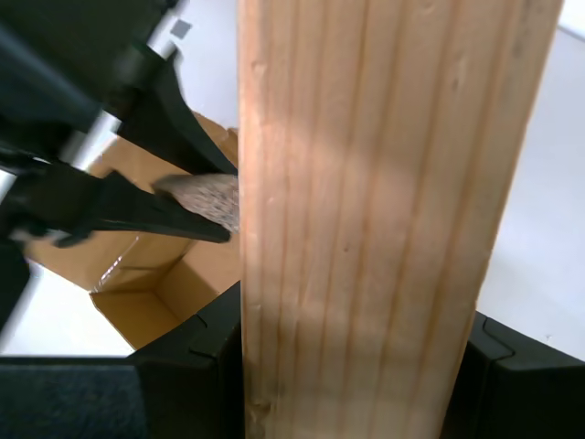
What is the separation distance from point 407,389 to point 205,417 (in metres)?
0.04

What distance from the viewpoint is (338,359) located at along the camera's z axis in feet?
0.22

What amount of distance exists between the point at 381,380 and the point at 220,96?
1.427 feet

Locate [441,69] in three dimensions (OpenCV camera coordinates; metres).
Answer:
(0.020, -0.021, 0.049)

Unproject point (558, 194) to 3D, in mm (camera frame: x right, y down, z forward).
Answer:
(267, -28, 362)

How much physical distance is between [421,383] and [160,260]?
0.35m

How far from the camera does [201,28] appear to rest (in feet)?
1.52

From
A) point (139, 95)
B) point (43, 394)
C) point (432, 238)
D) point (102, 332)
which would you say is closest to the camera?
point (43, 394)

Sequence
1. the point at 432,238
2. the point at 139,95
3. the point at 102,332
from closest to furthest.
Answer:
the point at 432,238 < the point at 139,95 < the point at 102,332

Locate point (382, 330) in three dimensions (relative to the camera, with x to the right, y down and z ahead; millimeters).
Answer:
(15, 20, 64)

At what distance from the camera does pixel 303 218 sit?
60mm

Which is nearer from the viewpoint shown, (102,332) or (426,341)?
(426,341)

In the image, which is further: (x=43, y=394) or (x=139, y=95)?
(x=139, y=95)

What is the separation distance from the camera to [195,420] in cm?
5.1

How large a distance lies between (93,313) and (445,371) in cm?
48.3

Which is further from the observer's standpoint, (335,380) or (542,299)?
(542,299)

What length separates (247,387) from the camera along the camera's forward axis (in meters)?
0.07

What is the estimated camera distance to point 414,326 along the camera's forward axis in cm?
6.3

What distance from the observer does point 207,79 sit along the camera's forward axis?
0.45 metres

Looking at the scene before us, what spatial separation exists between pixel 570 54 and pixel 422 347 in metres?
0.46

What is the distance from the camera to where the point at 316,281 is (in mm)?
63

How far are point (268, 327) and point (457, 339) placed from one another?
0.03 m

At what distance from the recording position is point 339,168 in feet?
0.18
